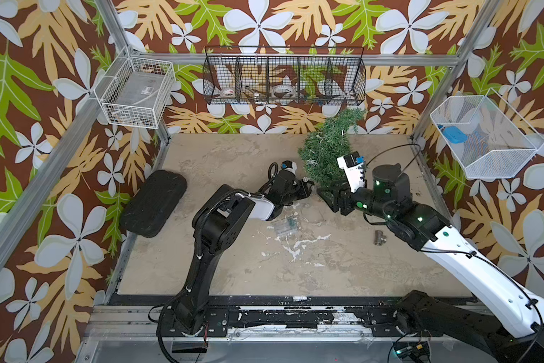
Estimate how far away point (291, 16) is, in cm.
85.1
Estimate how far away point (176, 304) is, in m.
0.651
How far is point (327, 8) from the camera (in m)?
0.835
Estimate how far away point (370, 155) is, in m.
1.171
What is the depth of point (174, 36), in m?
0.905
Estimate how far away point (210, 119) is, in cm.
120.9
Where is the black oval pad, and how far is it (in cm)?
(148, 209), 91.8 cm
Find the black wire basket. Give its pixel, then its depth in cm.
(238, 74), 98.1 cm
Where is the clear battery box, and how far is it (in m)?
(290, 226), 0.943 m
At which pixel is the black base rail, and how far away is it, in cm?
(179, 317), 65.4 cm
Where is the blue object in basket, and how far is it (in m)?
(455, 136), 0.867 m
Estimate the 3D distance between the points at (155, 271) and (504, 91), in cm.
121.6
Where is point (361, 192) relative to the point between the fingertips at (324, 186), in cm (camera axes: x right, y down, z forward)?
7.0, 0.4, -10.0
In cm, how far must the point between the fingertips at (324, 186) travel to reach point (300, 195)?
21.3
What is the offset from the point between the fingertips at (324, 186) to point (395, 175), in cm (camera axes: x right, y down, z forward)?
11.2, -4.0, -18.8
